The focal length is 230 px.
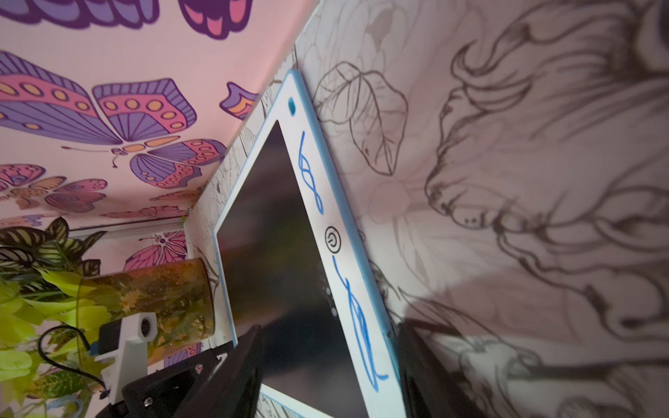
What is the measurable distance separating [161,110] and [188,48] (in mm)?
84

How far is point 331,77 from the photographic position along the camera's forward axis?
11.5 centimetres

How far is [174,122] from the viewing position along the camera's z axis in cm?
24.3

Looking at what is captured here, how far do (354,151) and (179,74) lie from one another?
0.168 meters

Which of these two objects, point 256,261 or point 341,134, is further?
point 256,261

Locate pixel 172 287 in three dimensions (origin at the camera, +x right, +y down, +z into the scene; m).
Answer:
(-0.264, 0.130, 0.397)

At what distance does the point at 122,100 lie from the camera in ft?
0.652

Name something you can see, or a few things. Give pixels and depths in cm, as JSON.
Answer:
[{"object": "power symbol", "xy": [332, 239], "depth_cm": 12.2}]

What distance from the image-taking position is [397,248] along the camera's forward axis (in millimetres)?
95

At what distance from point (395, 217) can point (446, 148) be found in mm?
30

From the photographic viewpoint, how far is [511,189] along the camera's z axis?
0.209 ft

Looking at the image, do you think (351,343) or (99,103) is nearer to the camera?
(351,343)

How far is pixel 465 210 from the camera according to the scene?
7.4 cm

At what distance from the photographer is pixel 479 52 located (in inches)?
2.60

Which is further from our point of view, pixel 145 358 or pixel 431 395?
pixel 145 358

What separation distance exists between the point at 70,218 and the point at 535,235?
71.1 cm

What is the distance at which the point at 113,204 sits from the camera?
1.476 ft

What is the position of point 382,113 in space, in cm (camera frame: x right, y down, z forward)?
(2.2, -3.4, 9.4)
